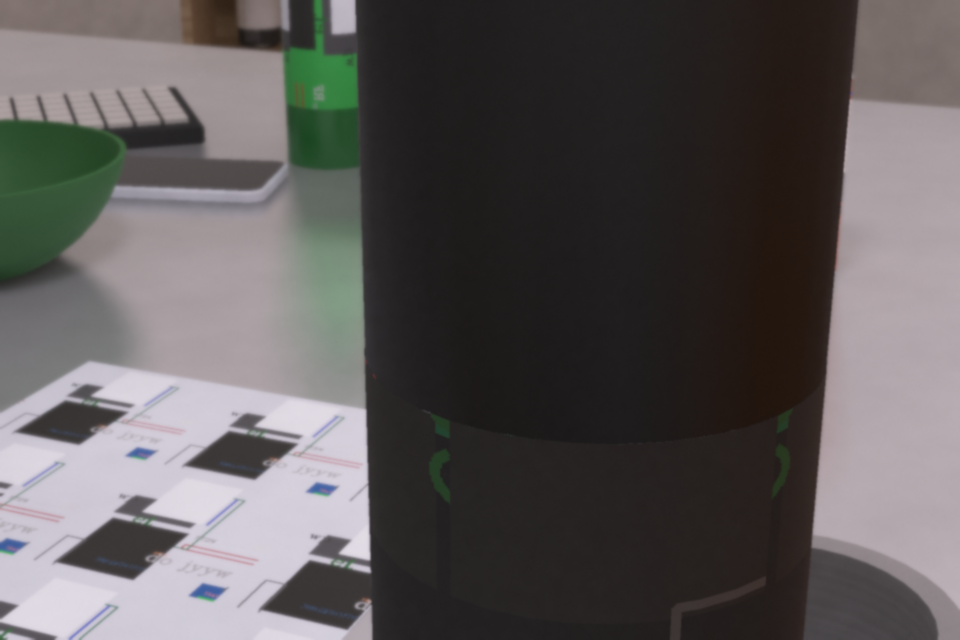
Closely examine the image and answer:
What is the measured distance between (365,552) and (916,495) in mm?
207

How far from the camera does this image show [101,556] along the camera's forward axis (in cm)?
53.0

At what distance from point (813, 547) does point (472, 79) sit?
0.800ft

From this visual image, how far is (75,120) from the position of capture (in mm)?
1069

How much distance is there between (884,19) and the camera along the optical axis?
335.0 centimetres

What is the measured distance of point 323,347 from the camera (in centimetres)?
71.2

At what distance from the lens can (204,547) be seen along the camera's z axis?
0.54m

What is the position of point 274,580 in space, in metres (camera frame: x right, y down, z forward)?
(-0.069, 0.087, 0.515)

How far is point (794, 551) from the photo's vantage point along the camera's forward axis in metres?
0.28

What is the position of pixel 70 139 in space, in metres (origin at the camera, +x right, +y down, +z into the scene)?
(-0.232, -0.102, 0.873)

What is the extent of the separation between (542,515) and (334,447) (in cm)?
35.7

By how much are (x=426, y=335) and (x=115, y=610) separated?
275 millimetres

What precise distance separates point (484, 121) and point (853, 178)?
78.1cm

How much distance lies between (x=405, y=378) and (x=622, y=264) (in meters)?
0.05

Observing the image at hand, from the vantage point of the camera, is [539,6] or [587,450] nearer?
[539,6]

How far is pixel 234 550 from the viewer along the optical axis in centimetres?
53.4

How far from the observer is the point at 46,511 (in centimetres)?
56.1

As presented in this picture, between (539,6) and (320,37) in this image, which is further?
(320,37)

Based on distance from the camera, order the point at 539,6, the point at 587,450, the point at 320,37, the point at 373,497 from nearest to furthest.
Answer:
the point at 539,6 → the point at 587,450 → the point at 373,497 → the point at 320,37

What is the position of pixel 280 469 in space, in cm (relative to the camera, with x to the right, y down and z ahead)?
(-7.7, 5.8, 59.3)

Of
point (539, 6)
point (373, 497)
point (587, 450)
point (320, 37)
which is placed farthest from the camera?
point (320, 37)

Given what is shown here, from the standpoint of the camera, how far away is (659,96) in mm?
235
